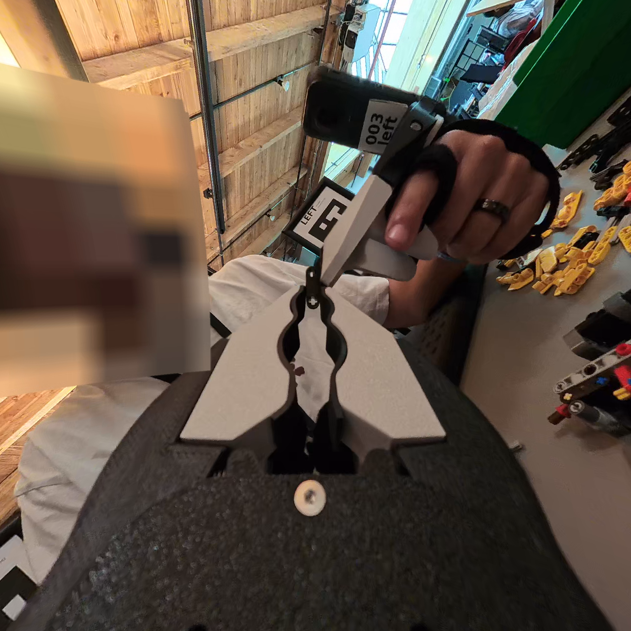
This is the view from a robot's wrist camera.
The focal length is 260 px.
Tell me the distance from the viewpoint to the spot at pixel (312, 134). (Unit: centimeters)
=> approx. 22.1 cm
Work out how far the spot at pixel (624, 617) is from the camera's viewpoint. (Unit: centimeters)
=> approx. 9.3 cm
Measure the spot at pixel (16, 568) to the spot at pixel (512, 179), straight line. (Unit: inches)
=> approx. 33.8 in
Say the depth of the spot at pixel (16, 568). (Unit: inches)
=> approx. 17.6 in
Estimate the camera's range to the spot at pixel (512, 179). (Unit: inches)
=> approx. 6.5 in
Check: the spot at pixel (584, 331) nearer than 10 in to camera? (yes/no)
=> yes
